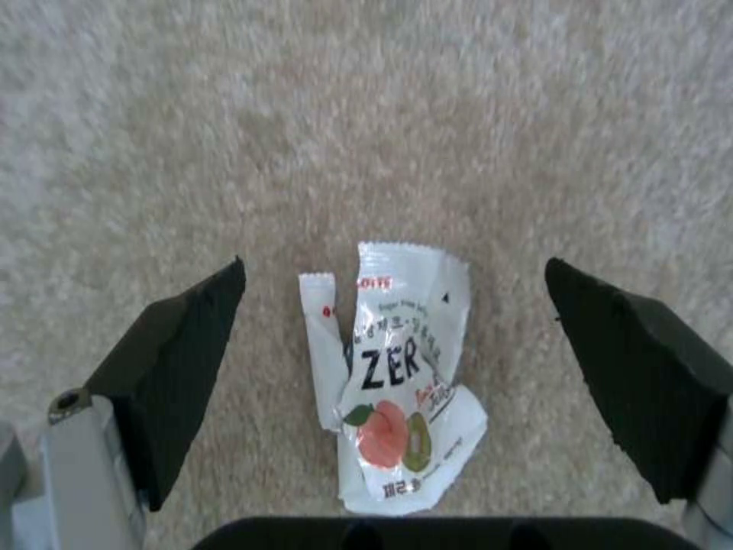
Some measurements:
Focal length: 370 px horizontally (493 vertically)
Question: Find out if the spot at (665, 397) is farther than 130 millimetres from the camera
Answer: no

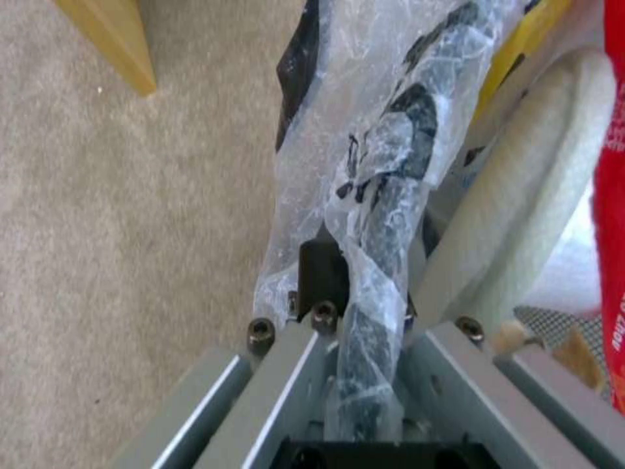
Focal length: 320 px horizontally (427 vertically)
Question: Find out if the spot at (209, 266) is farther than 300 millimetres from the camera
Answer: yes

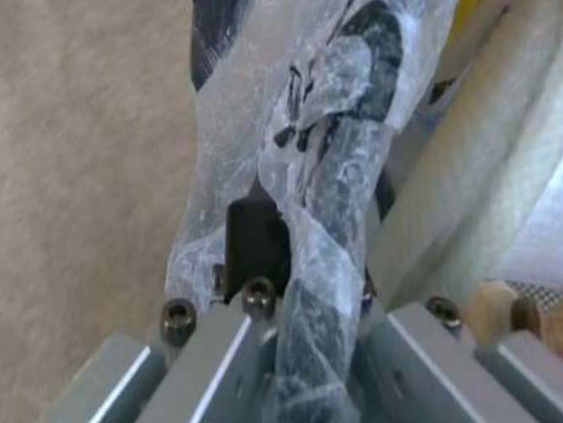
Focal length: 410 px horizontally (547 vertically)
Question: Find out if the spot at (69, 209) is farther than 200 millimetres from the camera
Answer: yes

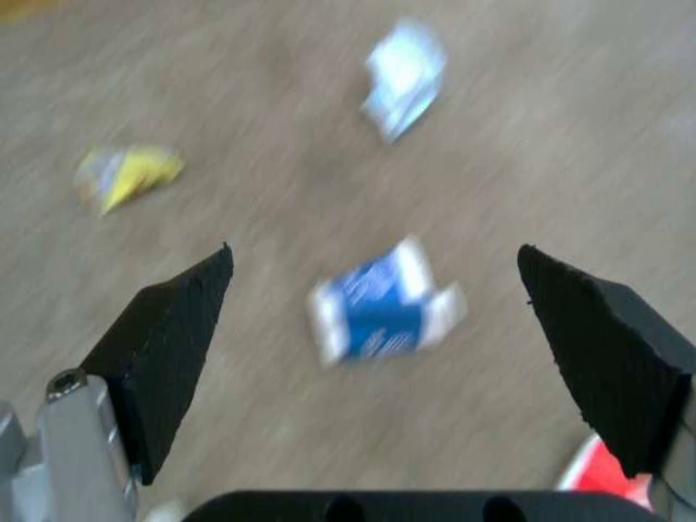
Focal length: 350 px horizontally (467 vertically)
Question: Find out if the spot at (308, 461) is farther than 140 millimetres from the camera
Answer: yes

